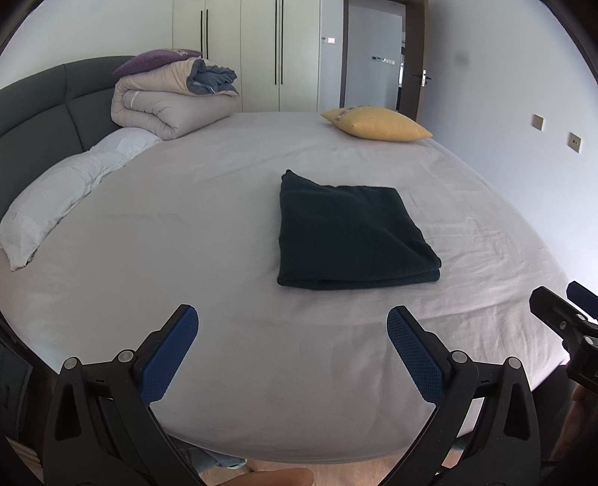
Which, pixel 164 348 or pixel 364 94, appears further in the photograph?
pixel 364 94

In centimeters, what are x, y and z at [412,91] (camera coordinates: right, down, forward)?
(152.0, -193.2, 217.3)

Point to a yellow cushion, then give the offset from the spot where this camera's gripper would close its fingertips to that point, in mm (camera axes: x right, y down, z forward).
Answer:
(378, 125), offset (337, -501, 658)

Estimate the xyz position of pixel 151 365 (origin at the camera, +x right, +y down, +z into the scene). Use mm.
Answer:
(-53, 45, 65)

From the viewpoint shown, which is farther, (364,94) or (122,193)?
(364,94)

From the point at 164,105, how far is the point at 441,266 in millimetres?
1154

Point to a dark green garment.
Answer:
(348, 232)

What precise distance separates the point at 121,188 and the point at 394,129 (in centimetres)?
102.1

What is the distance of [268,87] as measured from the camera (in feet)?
6.475

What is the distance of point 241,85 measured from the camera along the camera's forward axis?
75.23 inches

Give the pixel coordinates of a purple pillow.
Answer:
(156, 60)

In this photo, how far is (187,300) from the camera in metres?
0.268

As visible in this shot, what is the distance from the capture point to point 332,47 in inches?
82.94

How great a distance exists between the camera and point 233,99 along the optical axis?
1.191m

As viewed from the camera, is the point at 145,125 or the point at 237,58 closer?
the point at 145,125

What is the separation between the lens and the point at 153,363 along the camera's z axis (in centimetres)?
6.7

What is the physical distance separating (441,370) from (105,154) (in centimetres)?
116.6

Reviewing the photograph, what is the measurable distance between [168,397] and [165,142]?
107.4 centimetres

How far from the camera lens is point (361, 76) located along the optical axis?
10.364ft

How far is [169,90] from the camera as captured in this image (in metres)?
0.771

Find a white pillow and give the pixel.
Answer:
[64,194]
